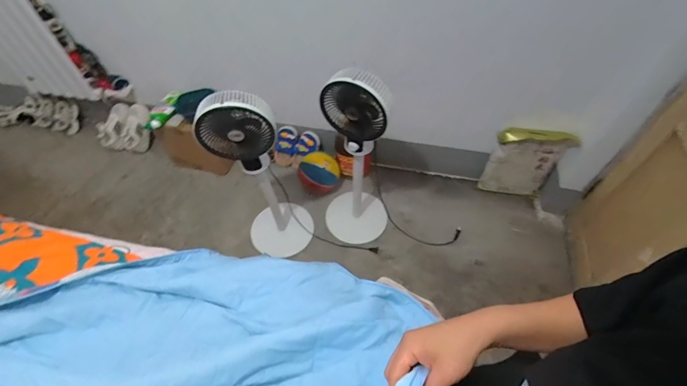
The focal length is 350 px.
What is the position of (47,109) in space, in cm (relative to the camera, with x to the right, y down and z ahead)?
(-174.6, -49.5, 208.2)

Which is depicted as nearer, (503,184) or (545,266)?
(545,266)

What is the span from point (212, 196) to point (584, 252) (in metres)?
1.83

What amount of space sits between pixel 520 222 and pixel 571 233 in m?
0.22

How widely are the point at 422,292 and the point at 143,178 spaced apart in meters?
1.55

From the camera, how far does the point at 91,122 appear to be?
215.1cm

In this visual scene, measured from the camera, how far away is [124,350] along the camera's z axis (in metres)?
0.81

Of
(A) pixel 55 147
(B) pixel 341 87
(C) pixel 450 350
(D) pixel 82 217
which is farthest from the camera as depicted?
(A) pixel 55 147

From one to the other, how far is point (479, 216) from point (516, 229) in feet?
0.57

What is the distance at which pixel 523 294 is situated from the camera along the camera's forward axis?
1.52m

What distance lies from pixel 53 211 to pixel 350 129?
1572mm

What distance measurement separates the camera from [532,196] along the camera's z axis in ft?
5.87

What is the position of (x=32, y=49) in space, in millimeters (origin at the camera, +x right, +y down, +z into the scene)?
(-1454, -671, 1651)

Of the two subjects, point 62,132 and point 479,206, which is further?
point 62,132

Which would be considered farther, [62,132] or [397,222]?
[62,132]

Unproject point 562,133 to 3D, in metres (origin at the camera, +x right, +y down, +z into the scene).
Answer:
(0.919, -0.251, 1.482)

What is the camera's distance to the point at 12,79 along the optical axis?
1866 millimetres

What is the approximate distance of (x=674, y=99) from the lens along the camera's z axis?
1.13 m

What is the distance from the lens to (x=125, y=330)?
0.85m

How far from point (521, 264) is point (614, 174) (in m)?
0.52

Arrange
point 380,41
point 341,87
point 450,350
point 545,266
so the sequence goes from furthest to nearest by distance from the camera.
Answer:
point 545,266 > point 380,41 > point 341,87 > point 450,350

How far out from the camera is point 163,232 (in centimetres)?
170.6

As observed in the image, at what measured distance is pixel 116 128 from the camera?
1.89 metres
